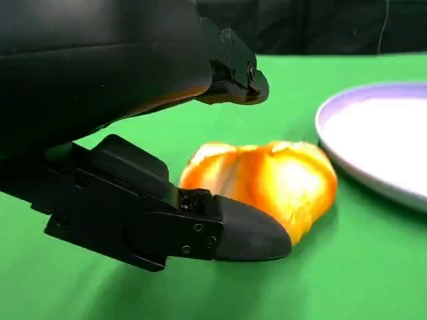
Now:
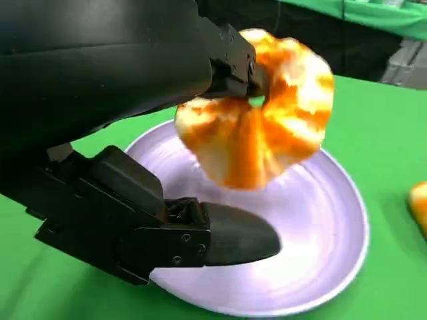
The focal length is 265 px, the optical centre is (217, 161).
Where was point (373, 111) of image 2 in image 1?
out of view
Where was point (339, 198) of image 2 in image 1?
out of view
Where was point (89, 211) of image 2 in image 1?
on the gripper
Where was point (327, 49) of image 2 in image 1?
out of view
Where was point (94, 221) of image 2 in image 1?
on the gripper
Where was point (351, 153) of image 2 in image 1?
out of view
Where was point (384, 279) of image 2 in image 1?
out of view
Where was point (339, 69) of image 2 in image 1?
out of view
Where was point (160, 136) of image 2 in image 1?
[337, 103]
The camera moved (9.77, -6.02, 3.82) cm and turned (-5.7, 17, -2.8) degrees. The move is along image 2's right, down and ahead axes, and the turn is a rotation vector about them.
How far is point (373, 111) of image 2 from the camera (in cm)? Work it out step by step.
Match in image 1: out of view, so can't triangulate
Depth: about 39.5 cm
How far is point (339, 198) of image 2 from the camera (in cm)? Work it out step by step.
Match in image 1: out of view, so can't triangulate
Depth: about 22.2 cm
